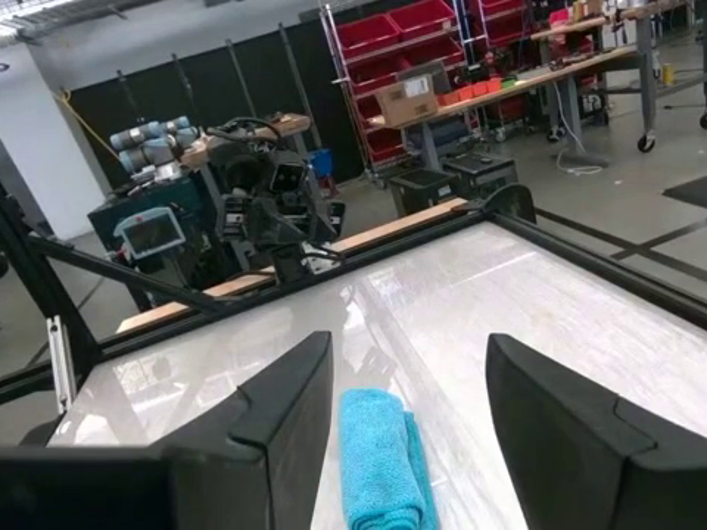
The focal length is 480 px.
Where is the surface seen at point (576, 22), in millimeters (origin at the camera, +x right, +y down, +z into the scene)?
(1645, -1785, 3448)

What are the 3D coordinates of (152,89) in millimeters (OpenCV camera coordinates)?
(-1600, -1402, 3842)

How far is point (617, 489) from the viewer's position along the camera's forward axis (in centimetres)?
5.9

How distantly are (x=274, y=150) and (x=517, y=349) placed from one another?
24.13 inches

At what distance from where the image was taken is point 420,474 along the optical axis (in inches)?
15.22

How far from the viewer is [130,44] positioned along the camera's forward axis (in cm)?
407.2

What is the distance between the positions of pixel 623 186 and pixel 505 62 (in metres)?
1.279

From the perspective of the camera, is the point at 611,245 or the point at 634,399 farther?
the point at 611,245

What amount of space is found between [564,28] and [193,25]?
2.952 meters

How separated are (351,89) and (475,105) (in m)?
1.231

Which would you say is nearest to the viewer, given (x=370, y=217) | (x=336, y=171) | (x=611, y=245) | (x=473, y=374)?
(x=473, y=374)

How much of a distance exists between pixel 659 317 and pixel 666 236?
2.060 metres

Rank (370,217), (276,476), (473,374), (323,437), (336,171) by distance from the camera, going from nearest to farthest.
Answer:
(276,476) < (323,437) < (473,374) < (370,217) < (336,171)

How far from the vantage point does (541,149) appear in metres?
4.055

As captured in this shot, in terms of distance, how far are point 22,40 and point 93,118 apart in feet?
3.816

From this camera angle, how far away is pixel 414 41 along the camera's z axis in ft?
12.101

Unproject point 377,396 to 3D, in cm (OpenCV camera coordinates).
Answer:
(2.3, 12.4, 44.9)

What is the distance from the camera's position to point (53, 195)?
4568mm

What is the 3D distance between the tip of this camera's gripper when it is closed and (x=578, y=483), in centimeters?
4.7

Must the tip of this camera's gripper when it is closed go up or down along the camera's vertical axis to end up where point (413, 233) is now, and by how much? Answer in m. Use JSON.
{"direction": "up", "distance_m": 0.076}

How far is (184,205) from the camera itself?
2.470m

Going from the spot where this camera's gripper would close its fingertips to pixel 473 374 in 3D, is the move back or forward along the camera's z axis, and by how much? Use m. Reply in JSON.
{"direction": "forward", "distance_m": 0.381}

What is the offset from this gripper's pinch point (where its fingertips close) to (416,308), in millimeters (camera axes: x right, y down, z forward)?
(71, 40, 538)

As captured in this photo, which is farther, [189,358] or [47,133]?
[47,133]

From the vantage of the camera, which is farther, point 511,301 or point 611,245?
point 611,245

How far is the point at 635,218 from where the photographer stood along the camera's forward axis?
2418 millimetres

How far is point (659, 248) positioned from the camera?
212.0cm
